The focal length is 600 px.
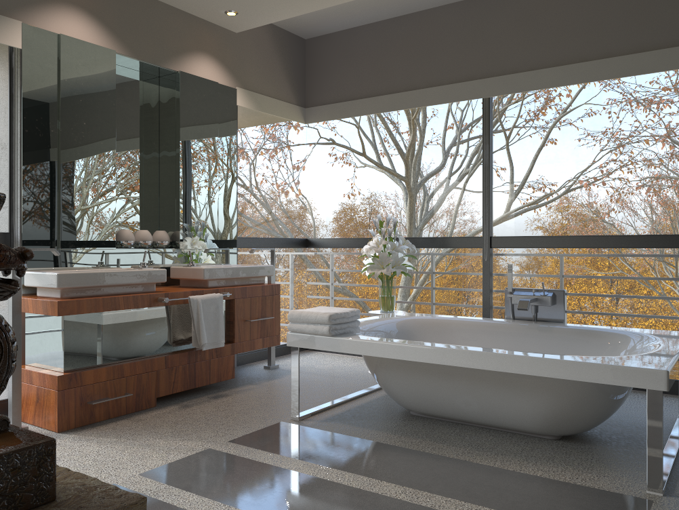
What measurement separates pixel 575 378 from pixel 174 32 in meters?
3.63

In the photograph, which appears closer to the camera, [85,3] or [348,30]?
[85,3]

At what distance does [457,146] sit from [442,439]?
16.1 m

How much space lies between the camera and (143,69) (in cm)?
439

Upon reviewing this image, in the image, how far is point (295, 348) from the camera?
11.4 feet

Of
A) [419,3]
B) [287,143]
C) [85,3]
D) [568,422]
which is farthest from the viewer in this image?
[287,143]

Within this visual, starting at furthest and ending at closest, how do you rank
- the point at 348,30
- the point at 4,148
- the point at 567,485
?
the point at 4,148 > the point at 348,30 > the point at 567,485

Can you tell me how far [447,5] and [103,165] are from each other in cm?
302

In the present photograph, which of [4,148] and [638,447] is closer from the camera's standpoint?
[638,447]

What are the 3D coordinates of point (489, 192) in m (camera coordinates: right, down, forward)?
(1.19, -0.50, 4.76)

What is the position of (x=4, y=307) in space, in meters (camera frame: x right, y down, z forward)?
(-3.84, 0.60, 6.88)

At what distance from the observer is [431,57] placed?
5.02 meters

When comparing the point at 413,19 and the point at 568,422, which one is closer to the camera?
the point at 568,422

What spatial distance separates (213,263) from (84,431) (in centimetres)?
181

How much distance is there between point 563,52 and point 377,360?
8.93 feet

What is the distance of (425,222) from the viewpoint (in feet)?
60.5

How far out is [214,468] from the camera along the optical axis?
2.72 m

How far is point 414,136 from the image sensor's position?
1558 cm

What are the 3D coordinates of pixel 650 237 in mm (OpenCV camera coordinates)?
(2140, -119, 4138)

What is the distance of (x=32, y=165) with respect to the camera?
356 centimetres

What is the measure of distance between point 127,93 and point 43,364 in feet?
6.68

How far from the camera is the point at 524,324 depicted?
3.90 meters

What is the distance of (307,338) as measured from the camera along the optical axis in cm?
341
